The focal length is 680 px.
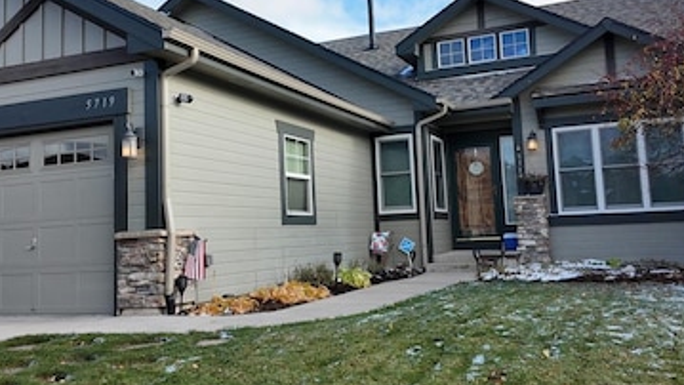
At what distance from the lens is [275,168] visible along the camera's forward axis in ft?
33.7

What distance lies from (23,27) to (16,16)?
0.20 meters

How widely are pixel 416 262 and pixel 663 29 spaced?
5987mm

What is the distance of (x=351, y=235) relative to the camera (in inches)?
491

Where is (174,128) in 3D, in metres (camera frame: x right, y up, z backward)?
(-2.00, 0.76, -8.01)

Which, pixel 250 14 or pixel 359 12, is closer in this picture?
pixel 250 14

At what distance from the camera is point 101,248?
319 inches

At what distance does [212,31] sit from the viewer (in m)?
15.6

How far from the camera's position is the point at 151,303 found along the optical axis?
766 cm

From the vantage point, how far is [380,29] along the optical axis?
18956mm

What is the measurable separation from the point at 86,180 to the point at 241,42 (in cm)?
779

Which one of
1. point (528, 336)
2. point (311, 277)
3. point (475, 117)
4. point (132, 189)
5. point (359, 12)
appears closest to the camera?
point (528, 336)

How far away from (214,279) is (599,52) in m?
7.70

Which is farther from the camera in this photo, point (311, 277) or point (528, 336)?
point (311, 277)

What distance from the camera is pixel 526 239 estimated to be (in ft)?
37.5

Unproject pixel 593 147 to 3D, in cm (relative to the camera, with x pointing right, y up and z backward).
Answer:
(427, 77, -1152)

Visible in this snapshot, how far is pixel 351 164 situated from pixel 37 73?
19.2ft

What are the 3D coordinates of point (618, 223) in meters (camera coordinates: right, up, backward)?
(4.55, -0.51, -11.24)

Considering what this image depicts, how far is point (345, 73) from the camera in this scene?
1390cm

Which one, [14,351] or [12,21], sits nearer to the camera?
[14,351]

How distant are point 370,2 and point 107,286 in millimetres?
11436

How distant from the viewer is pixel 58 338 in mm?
6203

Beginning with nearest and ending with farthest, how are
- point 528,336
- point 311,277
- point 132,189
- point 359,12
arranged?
point 528,336
point 132,189
point 311,277
point 359,12
